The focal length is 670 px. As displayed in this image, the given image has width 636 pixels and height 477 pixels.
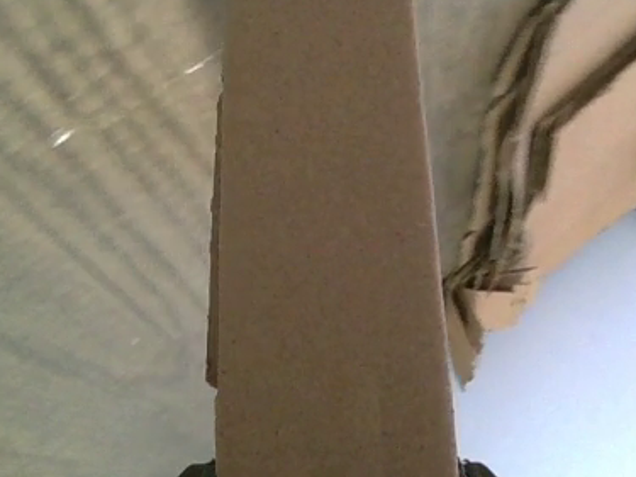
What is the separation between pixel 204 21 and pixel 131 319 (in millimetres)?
141

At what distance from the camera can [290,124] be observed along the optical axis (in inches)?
3.97

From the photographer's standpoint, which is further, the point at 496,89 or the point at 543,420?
the point at 543,420

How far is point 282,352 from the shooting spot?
0.294ft

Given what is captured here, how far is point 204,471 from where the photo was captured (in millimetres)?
87

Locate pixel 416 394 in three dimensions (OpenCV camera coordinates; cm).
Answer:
(1.3, 2.0, 8.6)

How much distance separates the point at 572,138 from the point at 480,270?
150mm

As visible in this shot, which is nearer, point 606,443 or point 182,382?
point 182,382

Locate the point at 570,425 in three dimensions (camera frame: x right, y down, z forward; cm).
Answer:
(30.4, 22.5, 78.4)

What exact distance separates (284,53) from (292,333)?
0.044 metres

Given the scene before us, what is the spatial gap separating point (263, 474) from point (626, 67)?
0.457 m

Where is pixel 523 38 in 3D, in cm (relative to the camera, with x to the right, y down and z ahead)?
(10.9, -10.7, 35.4)

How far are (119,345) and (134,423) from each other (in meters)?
0.089

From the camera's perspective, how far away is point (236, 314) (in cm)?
9.2

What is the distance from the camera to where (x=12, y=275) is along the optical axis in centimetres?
22.2

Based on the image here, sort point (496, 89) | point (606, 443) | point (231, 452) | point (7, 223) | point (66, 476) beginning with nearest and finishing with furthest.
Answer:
point (231, 452) → point (7, 223) → point (66, 476) → point (496, 89) → point (606, 443)

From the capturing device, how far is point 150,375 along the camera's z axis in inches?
13.39

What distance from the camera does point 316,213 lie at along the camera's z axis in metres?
0.096

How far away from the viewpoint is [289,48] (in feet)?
0.345

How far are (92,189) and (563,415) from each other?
0.719 meters

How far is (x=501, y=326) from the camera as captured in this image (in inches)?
25.95

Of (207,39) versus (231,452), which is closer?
(231,452)

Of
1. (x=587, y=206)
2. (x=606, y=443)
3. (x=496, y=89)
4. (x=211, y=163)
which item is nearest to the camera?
(x=211, y=163)
